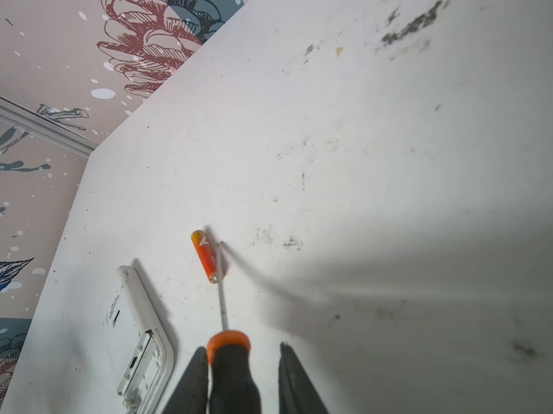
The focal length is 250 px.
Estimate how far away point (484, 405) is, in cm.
7.0
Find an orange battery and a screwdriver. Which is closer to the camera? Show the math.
Orange battery: at (206, 255), depth ≈ 16.5 cm
Screwdriver: at (228, 382), depth ≈ 8.3 cm
Comparison: 8.3 < 16.5
Closer to the camera: screwdriver
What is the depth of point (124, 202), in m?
0.354
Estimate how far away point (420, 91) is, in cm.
10.8
